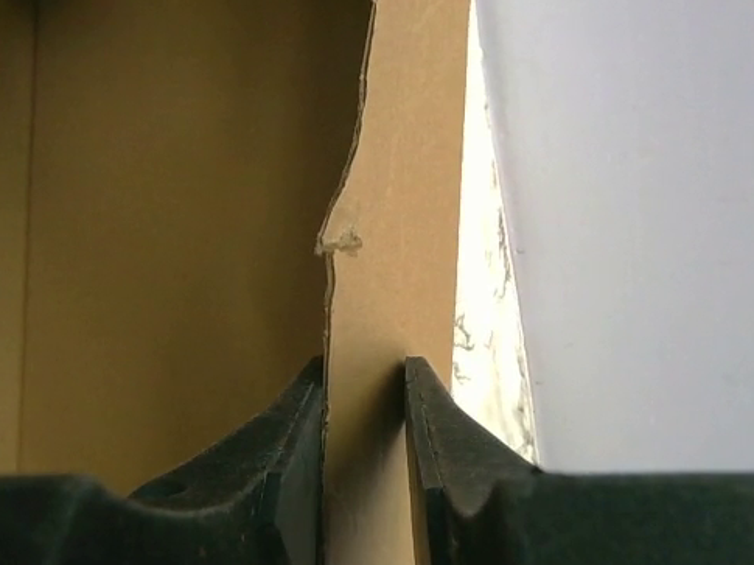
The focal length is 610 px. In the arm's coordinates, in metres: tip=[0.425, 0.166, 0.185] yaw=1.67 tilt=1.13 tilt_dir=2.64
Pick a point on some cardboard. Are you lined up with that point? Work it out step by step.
Cardboard: at (129, 115)
Going straight down, the gripper lands at: (172, 346)
Error right in the image ≈ -0.001 m
Error up in the image ≈ 0.082 m
Image right, in the arm's axes = (cos(yaw), sin(yaw)) = (cos(1.67), sin(1.67)) = (-0.099, 0.995)
Image up, in the arm's axes = (-sin(yaw), cos(yaw)) = (-0.995, -0.099)
Move = error right × image right + error up × image up = -0.001 × (-0.099, 0.995) + 0.082 × (-0.995, -0.099) = (-0.081, -0.009) m
New position = tip + move = (0.425, 0.166) + (-0.081, -0.009) = (0.344, 0.157) m
Distance to move = √((-0.081)² + (-0.009)²) = 0.081 m
Lined up (within 0.02 m)? 0.081 ≥ 0.02, so no
